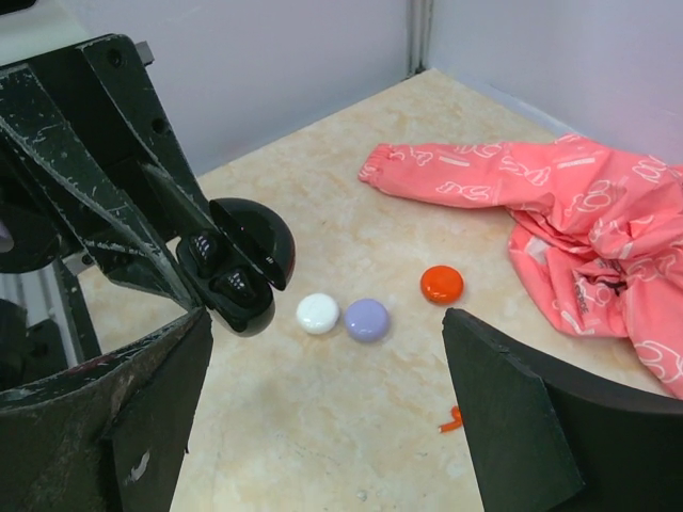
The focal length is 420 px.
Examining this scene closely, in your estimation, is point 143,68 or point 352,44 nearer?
point 143,68

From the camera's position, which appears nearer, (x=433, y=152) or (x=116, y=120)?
(x=116, y=120)

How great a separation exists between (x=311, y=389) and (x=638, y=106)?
1.820ft

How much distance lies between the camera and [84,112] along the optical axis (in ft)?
0.60

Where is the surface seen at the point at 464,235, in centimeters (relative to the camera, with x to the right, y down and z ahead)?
(16.0, -3.1, 54.1)

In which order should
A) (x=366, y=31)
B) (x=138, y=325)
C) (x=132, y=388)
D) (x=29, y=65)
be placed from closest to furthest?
(x=132, y=388) → (x=29, y=65) → (x=138, y=325) → (x=366, y=31)

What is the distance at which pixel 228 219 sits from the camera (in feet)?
0.54

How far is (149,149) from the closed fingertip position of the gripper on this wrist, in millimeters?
110

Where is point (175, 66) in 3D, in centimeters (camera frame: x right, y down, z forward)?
(-24.5, -28.5, 61.3)

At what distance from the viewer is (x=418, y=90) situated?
76.0 cm

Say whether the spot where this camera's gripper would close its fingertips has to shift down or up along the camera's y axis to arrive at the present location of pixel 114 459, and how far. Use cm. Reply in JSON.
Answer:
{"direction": "down", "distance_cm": 1.9}

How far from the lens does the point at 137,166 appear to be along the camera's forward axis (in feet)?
0.67

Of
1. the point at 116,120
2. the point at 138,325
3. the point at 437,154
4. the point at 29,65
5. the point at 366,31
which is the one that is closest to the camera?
the point at 29,65

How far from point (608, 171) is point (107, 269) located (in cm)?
49.3

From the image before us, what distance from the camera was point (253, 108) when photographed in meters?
0.72

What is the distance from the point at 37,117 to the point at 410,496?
0.38 m

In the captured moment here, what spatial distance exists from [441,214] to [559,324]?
0.674ft

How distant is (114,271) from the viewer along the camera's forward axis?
0.21 metres

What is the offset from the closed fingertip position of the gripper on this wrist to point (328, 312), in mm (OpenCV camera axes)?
(-11, 38, 318)

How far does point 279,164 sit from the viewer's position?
2.180ft

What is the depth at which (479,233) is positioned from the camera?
0.54 m

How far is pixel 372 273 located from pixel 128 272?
1.129 feet

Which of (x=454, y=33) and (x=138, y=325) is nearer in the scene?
(x=138, y=325)

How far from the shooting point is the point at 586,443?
0.07 m

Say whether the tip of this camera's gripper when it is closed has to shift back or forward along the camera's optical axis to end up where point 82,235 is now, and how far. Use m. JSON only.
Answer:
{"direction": "forward", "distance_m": 0.047}

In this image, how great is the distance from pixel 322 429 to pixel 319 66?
0.61 m

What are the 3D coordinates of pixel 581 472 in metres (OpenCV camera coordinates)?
(0.040, 0.035, 0.068)
